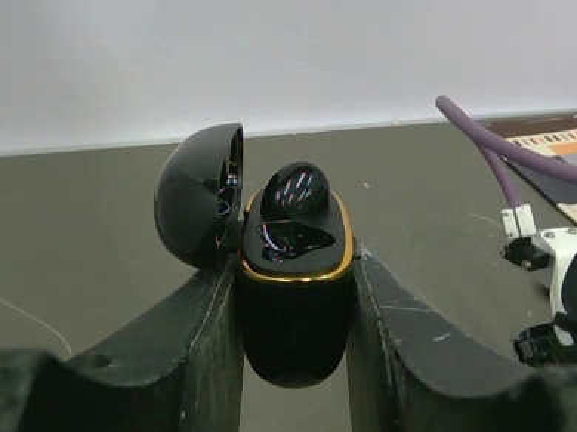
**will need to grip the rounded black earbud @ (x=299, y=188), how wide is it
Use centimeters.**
1.6 cm

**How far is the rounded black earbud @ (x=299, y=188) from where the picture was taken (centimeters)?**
13.4 cm

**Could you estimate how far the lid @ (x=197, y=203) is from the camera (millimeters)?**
109 mm

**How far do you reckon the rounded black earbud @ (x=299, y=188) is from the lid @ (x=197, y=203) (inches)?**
1.2 in

